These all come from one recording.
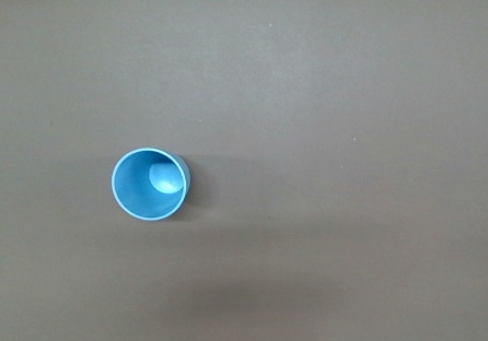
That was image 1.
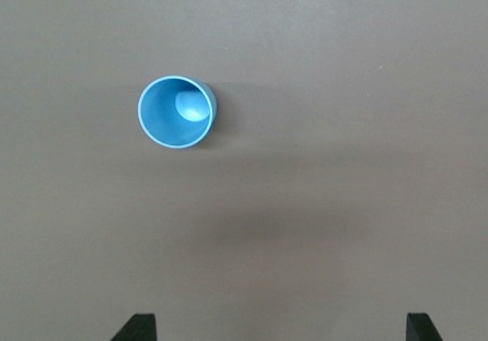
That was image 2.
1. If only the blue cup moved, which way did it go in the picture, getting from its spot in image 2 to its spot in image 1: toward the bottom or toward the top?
toward the bottom
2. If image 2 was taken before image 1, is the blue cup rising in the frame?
no
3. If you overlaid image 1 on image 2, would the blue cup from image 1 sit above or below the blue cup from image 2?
below
